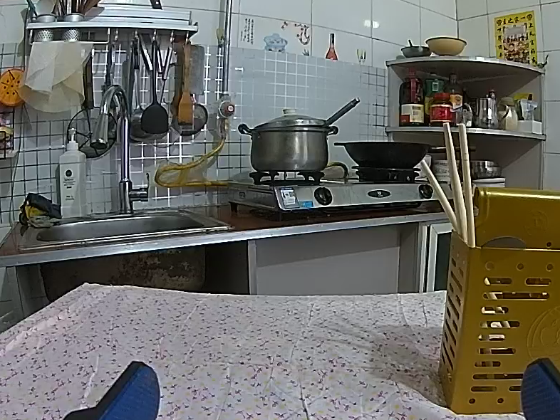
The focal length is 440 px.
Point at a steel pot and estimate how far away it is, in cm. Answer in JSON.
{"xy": [292, 143], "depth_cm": 130.4}
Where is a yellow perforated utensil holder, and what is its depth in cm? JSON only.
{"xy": [529, 294], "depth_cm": 29.0}
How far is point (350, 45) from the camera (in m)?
1.84
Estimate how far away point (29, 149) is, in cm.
117.1
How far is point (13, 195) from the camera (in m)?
1.16
